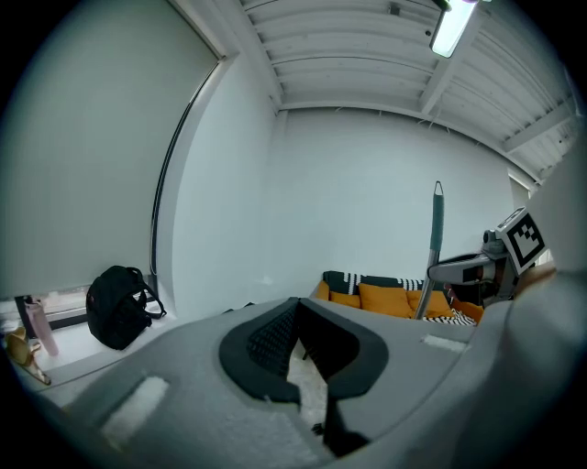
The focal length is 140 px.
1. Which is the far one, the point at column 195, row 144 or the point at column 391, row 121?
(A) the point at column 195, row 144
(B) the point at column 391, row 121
(B)
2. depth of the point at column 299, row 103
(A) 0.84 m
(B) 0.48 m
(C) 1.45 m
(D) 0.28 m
(C)
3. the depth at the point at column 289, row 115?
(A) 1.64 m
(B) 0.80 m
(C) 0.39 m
(A)
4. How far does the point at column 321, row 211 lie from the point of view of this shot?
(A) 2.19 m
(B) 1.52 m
(B)
